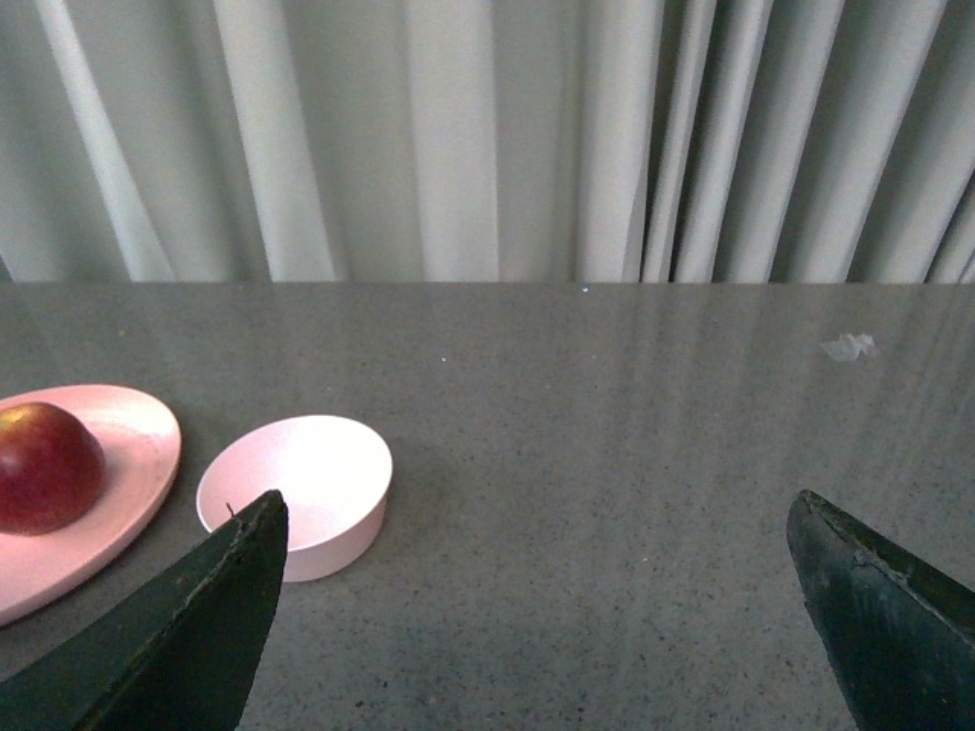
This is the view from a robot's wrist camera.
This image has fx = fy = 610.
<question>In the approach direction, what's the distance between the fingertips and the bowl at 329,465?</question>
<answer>0.267 metres</answer>
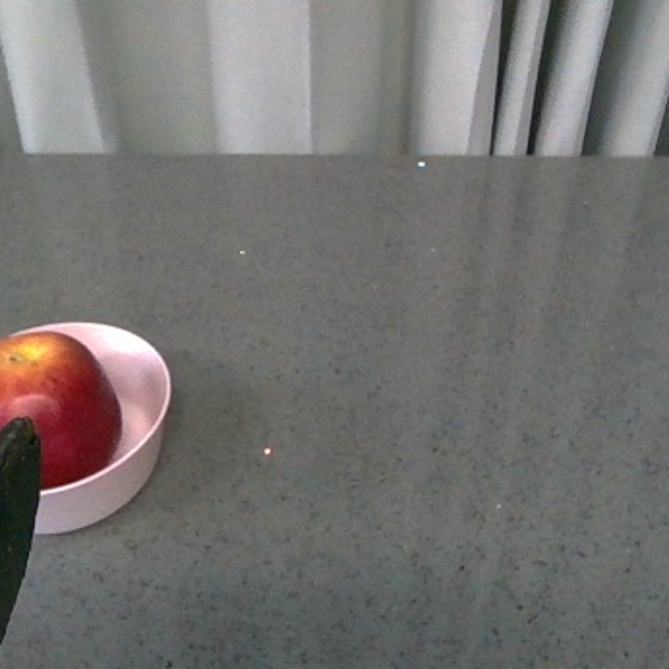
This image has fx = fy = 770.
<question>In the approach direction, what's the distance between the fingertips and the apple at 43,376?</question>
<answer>0.207 metres</answer>
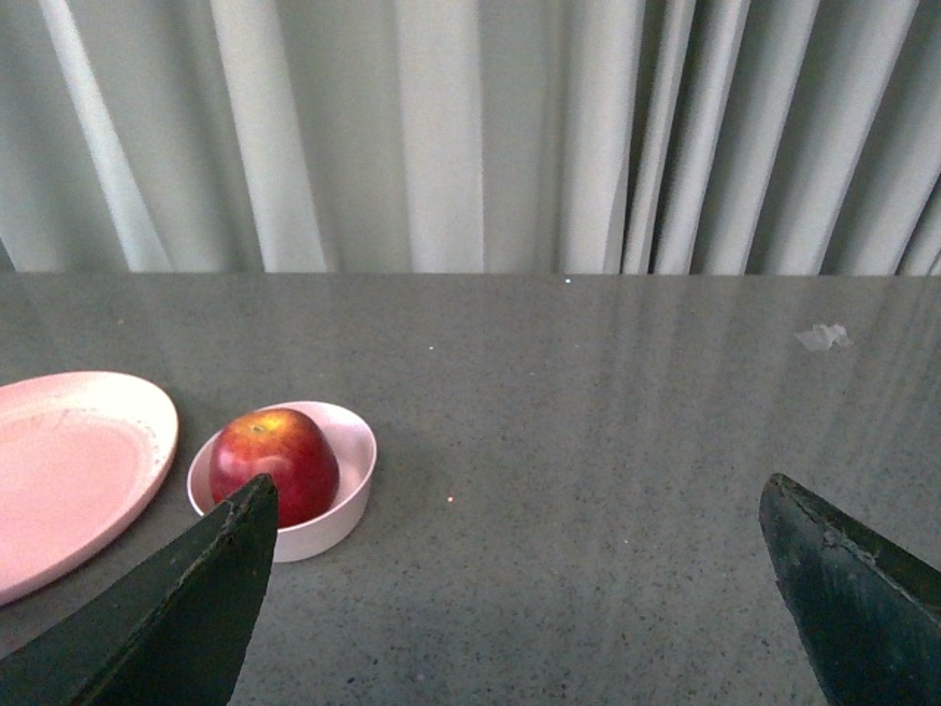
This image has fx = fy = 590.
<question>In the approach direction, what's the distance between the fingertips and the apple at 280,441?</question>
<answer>0.207 metres</answer>
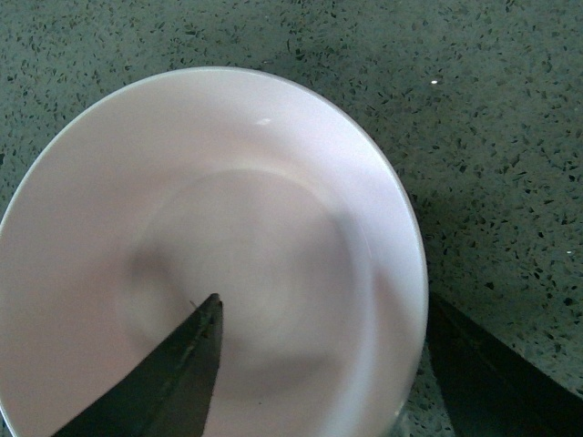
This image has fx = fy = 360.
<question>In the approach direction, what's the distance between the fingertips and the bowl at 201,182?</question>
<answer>0.052 metres</answer>
